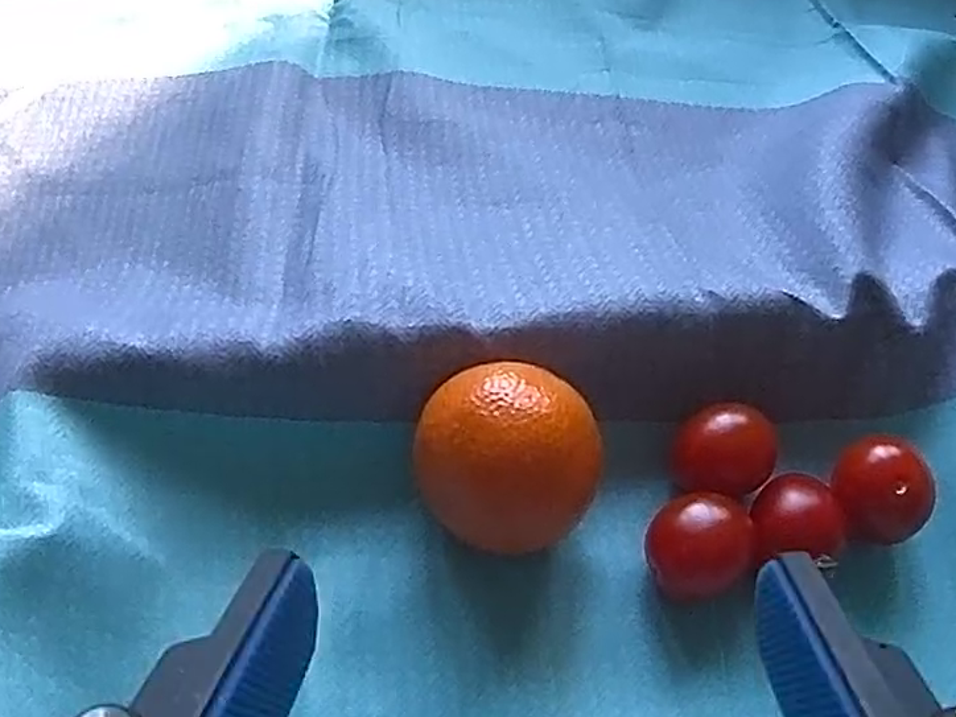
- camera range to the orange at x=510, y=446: 0.177 m
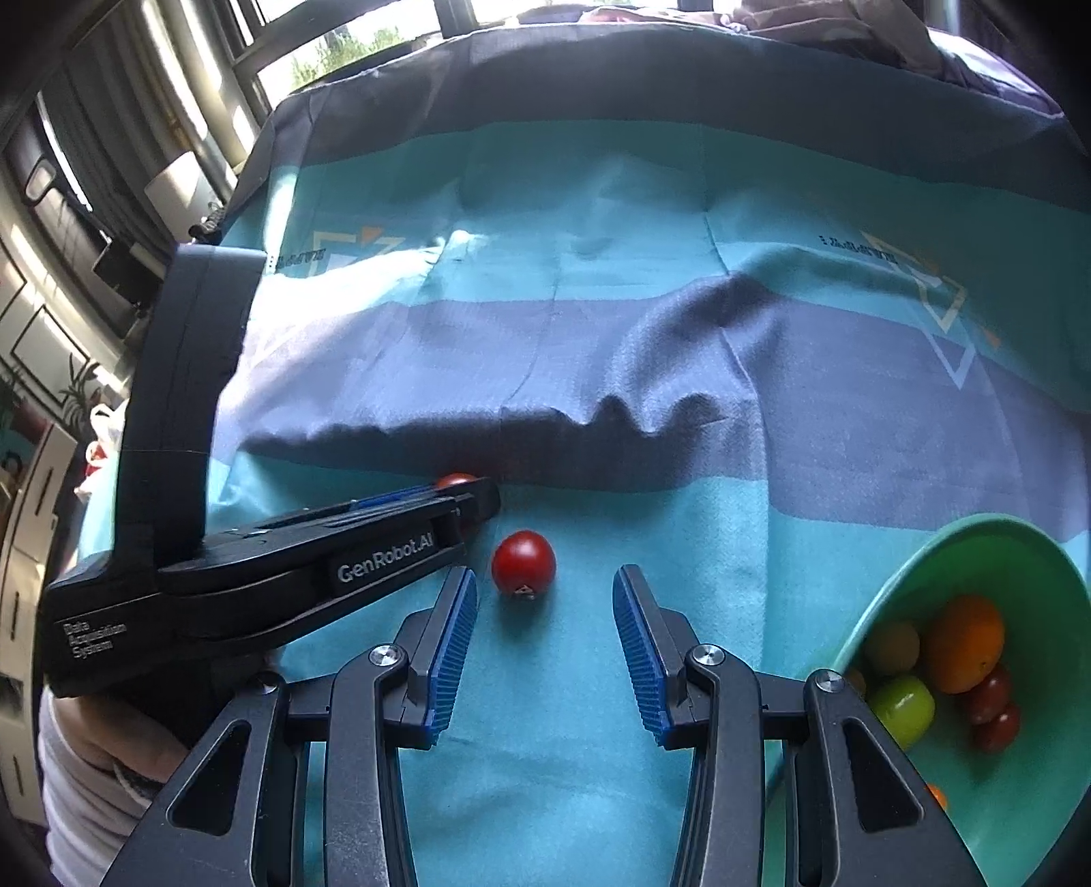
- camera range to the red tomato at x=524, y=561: 0.168 m
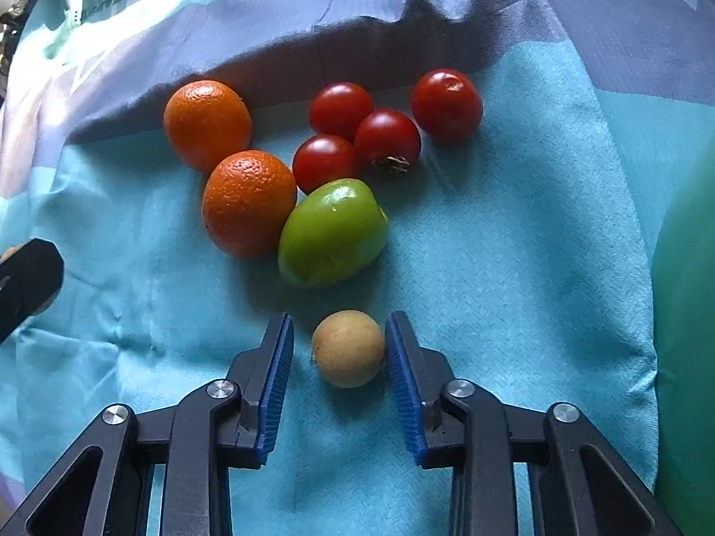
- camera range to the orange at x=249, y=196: 0.125 m
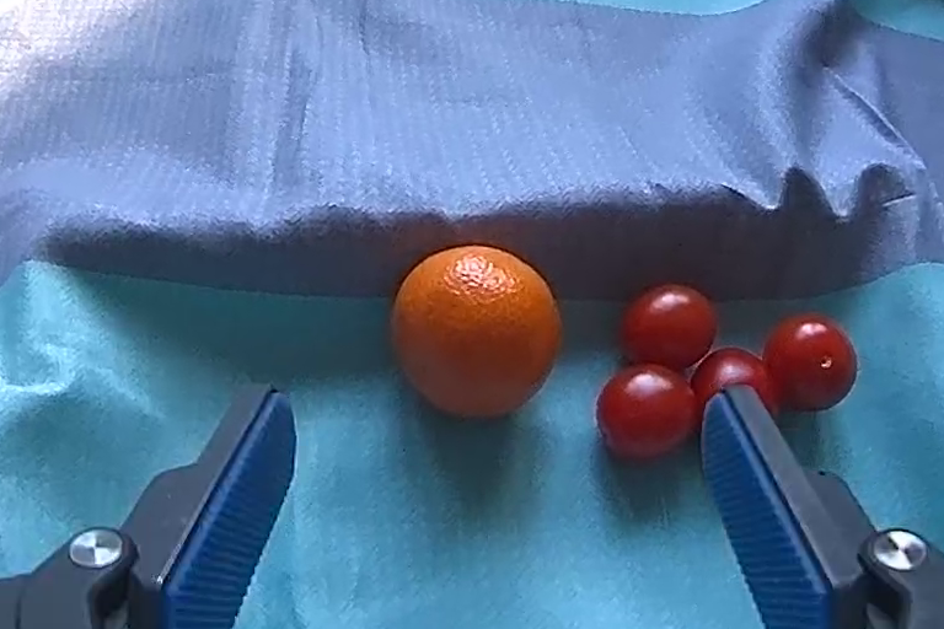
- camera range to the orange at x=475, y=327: 0.183 m
